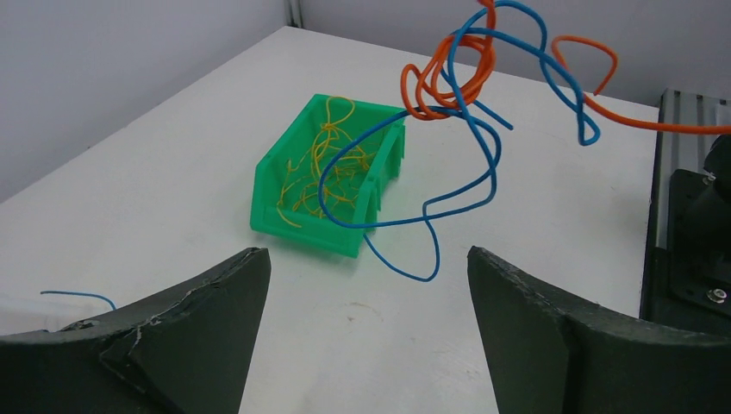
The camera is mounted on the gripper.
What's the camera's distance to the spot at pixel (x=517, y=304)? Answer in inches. 3.9 in
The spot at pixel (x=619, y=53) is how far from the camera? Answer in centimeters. 58.3 cm
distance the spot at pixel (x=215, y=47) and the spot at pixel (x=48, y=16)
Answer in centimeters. 26.3 cm
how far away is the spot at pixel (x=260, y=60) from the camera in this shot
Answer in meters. 0.687 m
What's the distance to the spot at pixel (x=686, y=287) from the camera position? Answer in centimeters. 35.1 cm
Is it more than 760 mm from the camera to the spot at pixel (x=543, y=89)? no
